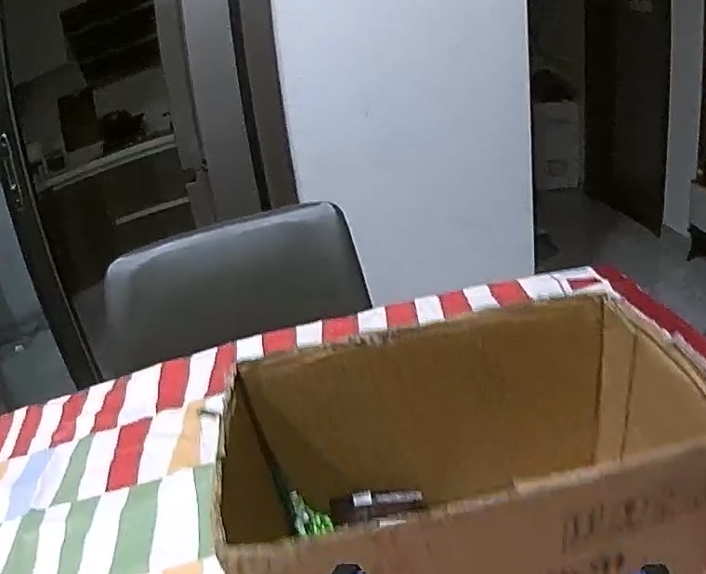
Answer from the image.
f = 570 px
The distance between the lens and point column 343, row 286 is 0.78 m.
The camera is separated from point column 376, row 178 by 1.40 m.
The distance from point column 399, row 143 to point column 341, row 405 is 1.12 m.
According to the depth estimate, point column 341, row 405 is 0.33 m from the camera.
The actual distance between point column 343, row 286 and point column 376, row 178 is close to 0.67 m.
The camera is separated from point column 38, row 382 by 1.65 m.
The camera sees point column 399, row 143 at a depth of 1.37 m.
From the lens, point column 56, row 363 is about 1.65 m away.
